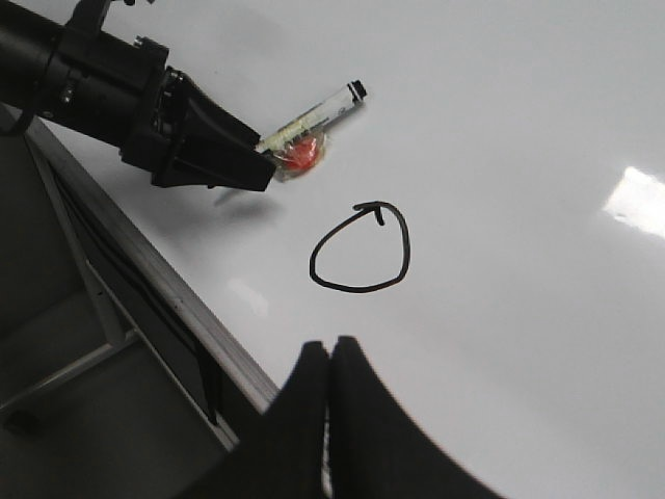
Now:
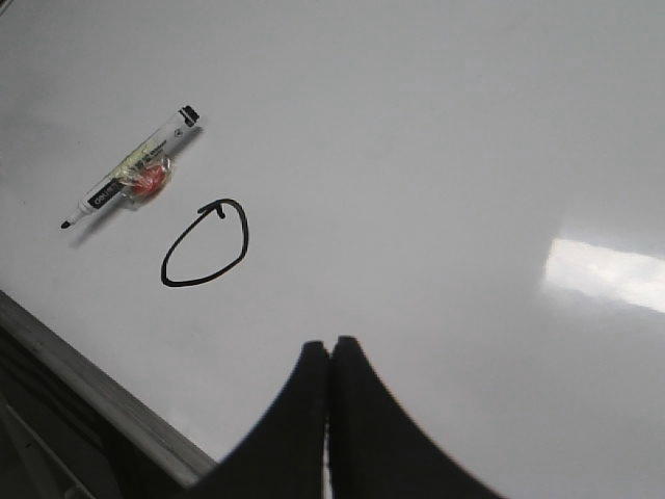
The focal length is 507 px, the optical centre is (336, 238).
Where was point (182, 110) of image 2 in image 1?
[351, 85]
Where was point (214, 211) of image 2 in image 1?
[372, 213]
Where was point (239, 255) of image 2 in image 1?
[397, 275]
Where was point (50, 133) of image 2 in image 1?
[184, 50]
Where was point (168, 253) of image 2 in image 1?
[319, 244]
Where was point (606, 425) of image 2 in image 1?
out of view
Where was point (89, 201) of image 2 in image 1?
hidden
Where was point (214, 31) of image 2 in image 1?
out of view
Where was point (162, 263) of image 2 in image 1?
[311, 254]
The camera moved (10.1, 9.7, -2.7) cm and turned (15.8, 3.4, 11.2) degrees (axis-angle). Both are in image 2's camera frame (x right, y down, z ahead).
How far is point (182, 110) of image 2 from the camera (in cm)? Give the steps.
In image 1: (351, 85)
Lens distortion: small
Corrected for the turn = (351, 85) rotated by (-15.8, -3.4, -11.2) degrees = (305, 231)
Parallax in x = 305 − 182 = 123 px
Pixels from centre = 305 − 336 = -31 px
Depth = (focal length × move right − pixels from centre × move ahead) ÷ parallax = (507 × 10.1 − (-31) × (-2.7)) ÷ 123 = (5120.7 − 83.7) ÷ 123 = 5037 ÷ 123 = 41.0 cm
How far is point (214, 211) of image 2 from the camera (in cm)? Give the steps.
In image 1: (372, 213)
Lens distortion: small
Corrected for the turn = (372, 213) rotated by (-15.8, -3.4, -11.2) degrees = (351, 350)
Parallax in y = 350 − 211 = 139 px
Pixels from centre = 350 − 238 = 112 px
Depth = (focal length × move down − pixels from centre × move ahead) ÷ parallax = (507 × 9.7 − 112 × (-2.7)) ÷ 139 = (4917.9 − (-302.4)) ÷ 139 = 5220.3 ÷ 139 = 37.6 cm
